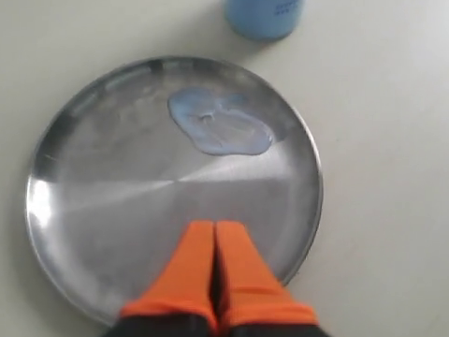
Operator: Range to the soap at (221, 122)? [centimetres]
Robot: Approximately 44.7 centimetres.
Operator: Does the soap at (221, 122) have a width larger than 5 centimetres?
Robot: Yes.
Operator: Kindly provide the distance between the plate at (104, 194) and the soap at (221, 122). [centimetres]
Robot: Approximately 12.9 centimetres.
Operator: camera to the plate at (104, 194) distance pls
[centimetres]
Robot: Approximately 41.8 centimetres.
